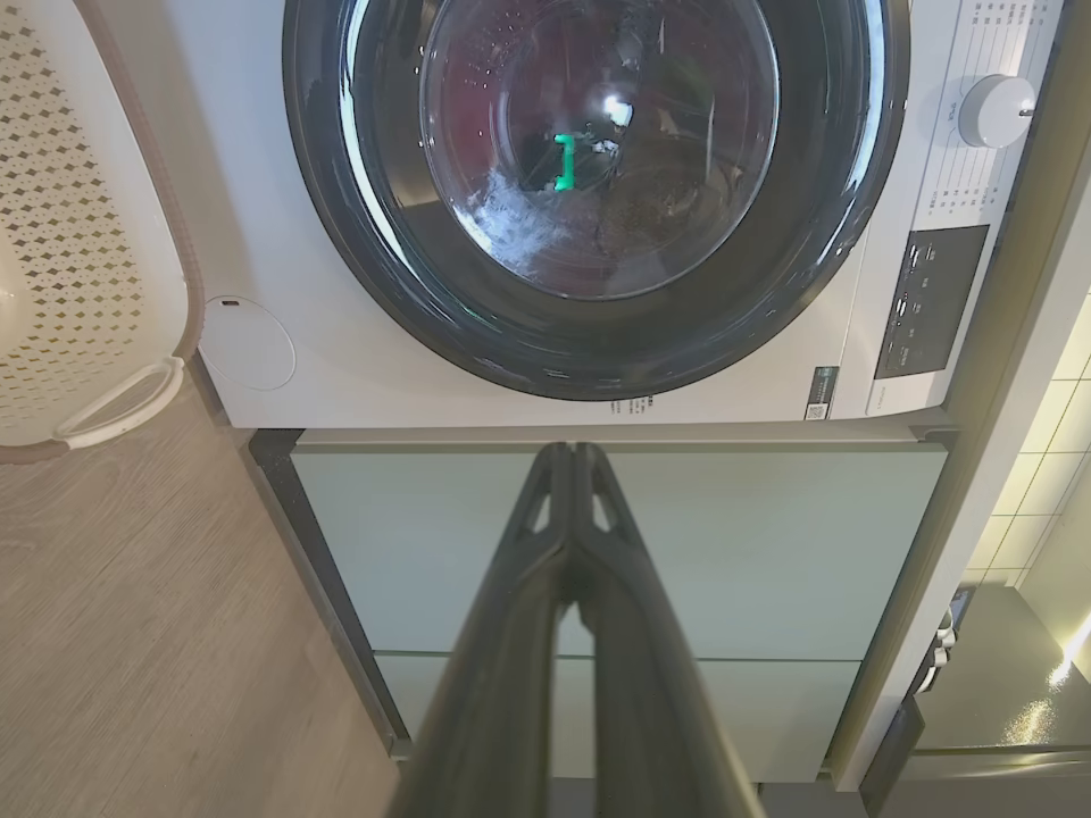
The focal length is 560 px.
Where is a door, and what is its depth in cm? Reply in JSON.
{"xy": [590, 352], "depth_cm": 54.2}
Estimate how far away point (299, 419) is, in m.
0.651
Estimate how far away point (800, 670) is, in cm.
86.8
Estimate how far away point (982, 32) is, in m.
0.418
